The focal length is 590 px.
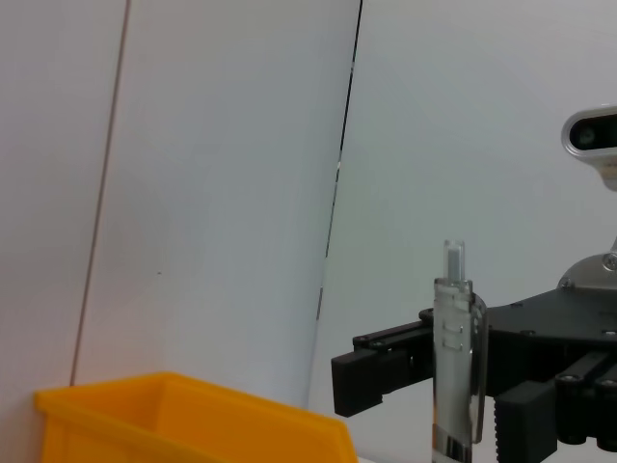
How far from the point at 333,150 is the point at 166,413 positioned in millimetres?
418

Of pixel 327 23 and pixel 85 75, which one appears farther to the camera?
pixel 327 23

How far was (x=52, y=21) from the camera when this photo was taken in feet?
1.32

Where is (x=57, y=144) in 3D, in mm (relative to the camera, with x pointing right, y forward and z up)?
(-172, 416, 63)

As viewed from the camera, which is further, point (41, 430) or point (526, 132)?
point (526, 132)

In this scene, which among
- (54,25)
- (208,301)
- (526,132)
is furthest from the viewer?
(526,132)

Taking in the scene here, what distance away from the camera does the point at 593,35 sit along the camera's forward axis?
0.69 m

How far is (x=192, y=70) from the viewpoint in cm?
53.1

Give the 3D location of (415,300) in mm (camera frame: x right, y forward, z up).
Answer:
(145, 753, -85)

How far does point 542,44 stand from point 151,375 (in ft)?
1.91

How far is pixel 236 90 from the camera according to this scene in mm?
592

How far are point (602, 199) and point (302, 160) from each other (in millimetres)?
347

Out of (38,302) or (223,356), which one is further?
(223,356)

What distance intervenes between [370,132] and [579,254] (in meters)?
0.30

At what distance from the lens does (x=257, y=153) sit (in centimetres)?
63.7

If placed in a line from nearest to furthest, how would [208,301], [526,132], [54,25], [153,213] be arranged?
[54,25] → [153,213] → [208,301] → [526,132]

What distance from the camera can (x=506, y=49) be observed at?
72.9 cm

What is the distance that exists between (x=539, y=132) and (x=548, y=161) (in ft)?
0.12

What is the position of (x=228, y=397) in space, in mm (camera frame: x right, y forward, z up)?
(-63, 500, -139)

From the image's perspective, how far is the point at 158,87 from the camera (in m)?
0.50

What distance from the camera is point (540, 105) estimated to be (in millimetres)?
706

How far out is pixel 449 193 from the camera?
745 mm

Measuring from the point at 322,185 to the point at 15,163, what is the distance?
446 mm
